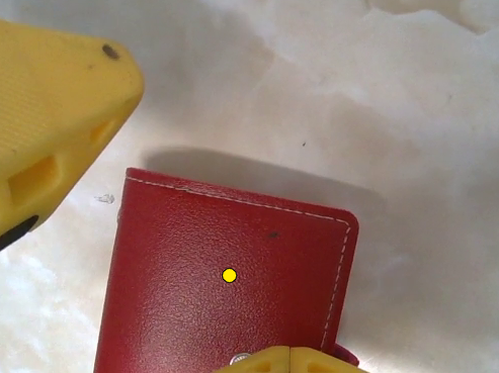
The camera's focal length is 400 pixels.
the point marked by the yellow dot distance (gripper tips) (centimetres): 3
